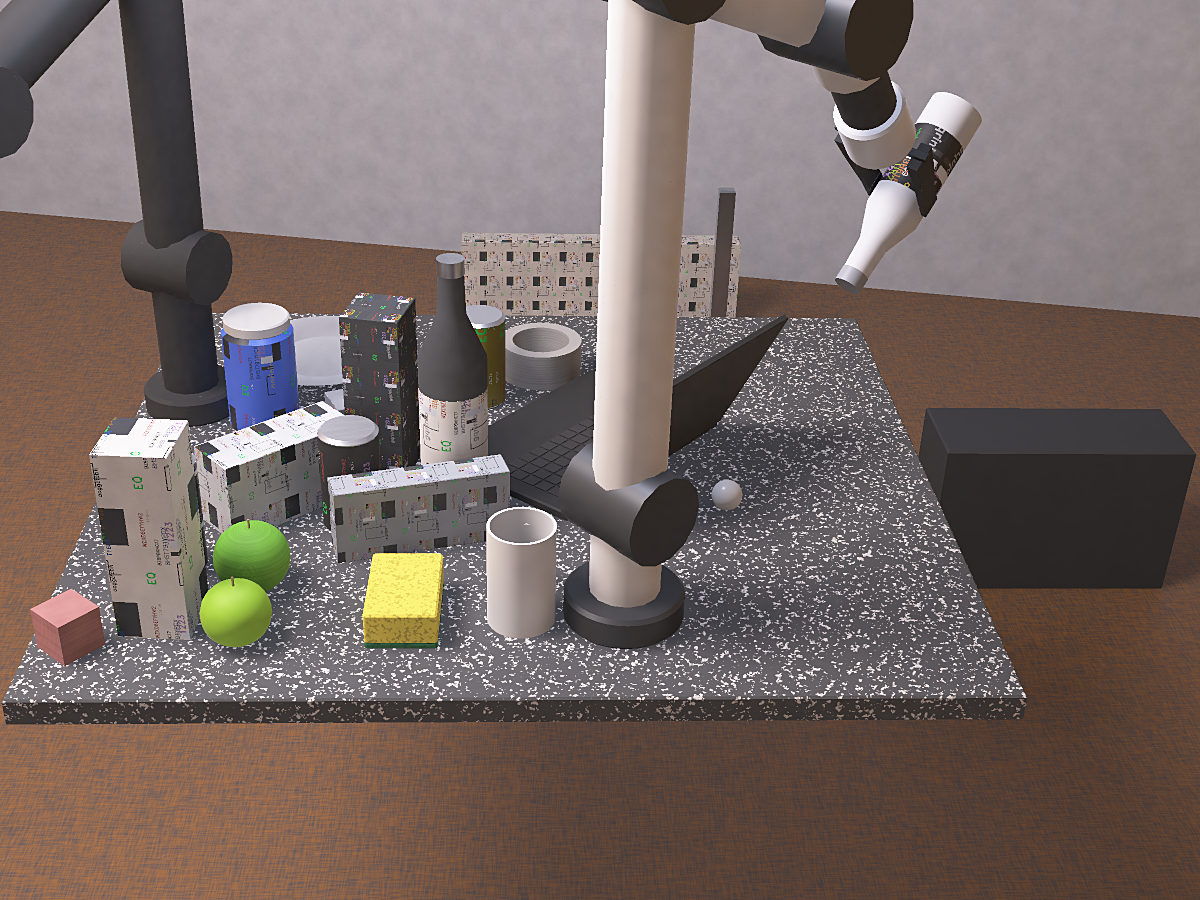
Prompt: Give the depth of the sponge at (403, 601) relative to the camera. In meters, please.
Response: 1.50 meters, roughly.

Prompt: How far into the scene is the box at (416, 507), counting from the camera in meters?
Response: 1.62 meters or so.

Prompt: Can you tell how far the block at (67, 627) is from the camera in meters?
Response: That's 1.44 meters.

Prompt: Camera distance of the point at (521, 431) in meters?
Response: The point at (521, 431) sits about 1.87 meters away.

Prompt: Which is at a greater distance from the camera, the point at (547, 308) or the point at (445, 412)?
Response: The point at (547, 308).

Prompt: camera to the point at (666, 514) distance pls
In meters, please.
Response: About 1.45 meters.

Prompt: How far away from the viewer does the point at (245, 732) sit in meters?
Response: Around 2.58 meters.

Prompt: Which is farther from the spot the photo was taken from, the point at (575, 415) or the point at (667, 209)?
Response: The farther one is the point at (575, 415).

